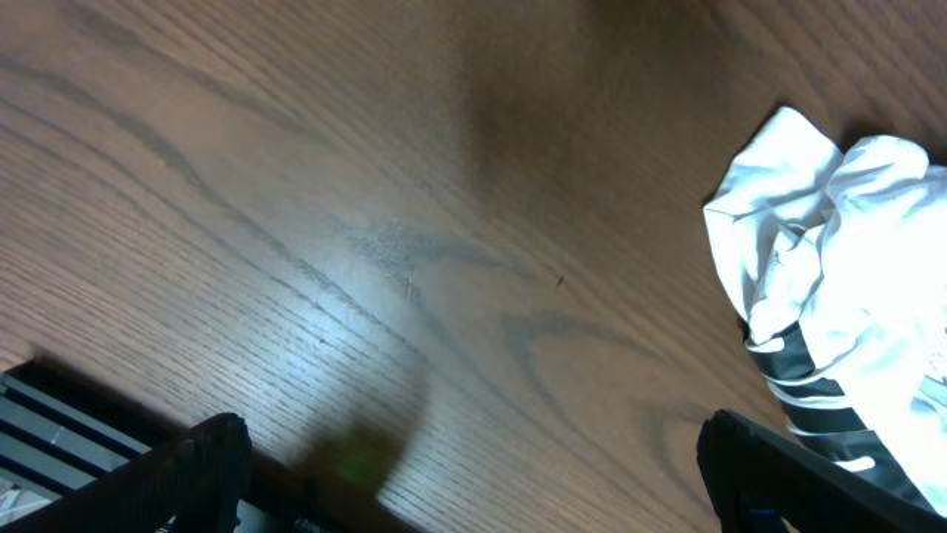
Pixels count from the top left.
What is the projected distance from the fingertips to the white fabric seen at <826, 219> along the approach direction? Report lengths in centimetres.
Approximately 21.2 cm.

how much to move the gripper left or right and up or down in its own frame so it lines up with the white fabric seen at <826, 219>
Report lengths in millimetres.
Right 220 mm, down 32 mm.

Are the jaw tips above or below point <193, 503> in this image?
Above.

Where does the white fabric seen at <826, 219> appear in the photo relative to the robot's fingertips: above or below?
Above.

